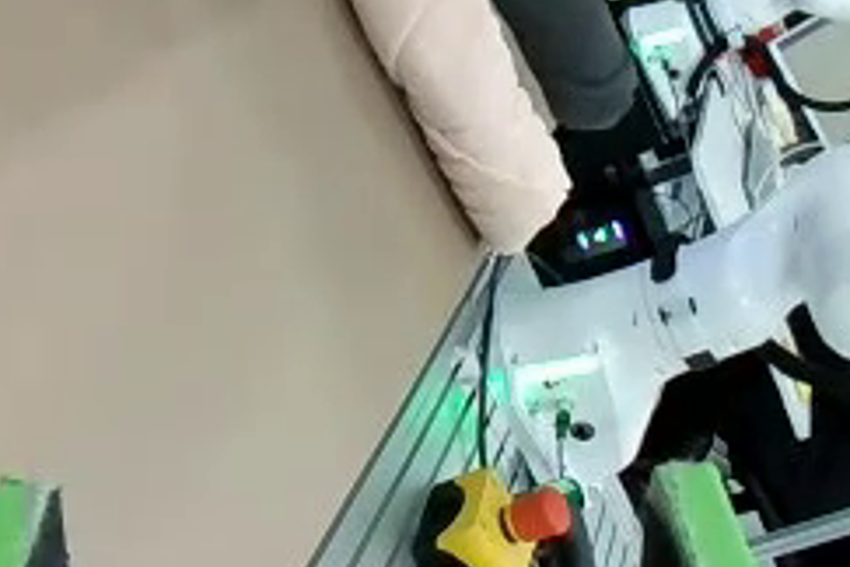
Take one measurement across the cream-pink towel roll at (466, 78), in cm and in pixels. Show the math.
Actual size ≈ 7.1 cm
Endpoints: (410, 107), (513, 56)
Size in the image = √((513 − 410)² + (107 − 56)²) = 115 px
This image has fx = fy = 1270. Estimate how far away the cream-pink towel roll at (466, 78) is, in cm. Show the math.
Depth = focal length × actual size ÷ size in the image = 1270 × 7.1 ÷ 115 = 78.4 cm
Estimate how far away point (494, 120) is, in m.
0.763
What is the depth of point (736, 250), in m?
1.084
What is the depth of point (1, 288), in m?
0.421
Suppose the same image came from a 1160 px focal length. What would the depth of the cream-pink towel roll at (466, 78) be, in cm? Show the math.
Depth = focal length × actual size ÷ size in the image = 1160 × 7.1 ÷ 115 = 71.6 cm
